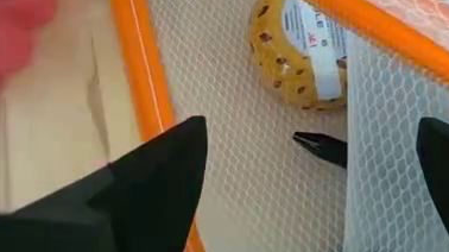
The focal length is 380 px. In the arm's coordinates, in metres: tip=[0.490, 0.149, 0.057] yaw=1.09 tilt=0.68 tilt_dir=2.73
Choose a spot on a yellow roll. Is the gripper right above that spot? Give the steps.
Yellow roll: pixel (299, 45)
Going straight down, the gripper lands at: (312, 156)
Offset right in the image ≈ -0.005 m
Offset up in the image ≈ 0.042 m
Image right, in the arm's axes = (cos(yaw), sin(yaw)) = (cos(1.09), sin(1.09)) = (0.462, 0.887)
Image up, in the arm's axes = (-sin(yaw), cos(yaw)) = (-0.887, 0.462)
Move = offset right × image right + offset up × image up = -0.005 × (0.462, 0.887) + 0.042 × (-0.887, 0.462) = (-0.040, 0.015) m
Goal = tip + move = (0.490, 0.149) + (-0.040, 0.015) = (0.450, 0.164) m
Length of the move = √((-0.040)² + 0.015²) = 0.043 m
Lined up (within 0.02 m)? 0.043 ≥ 0.02, so no
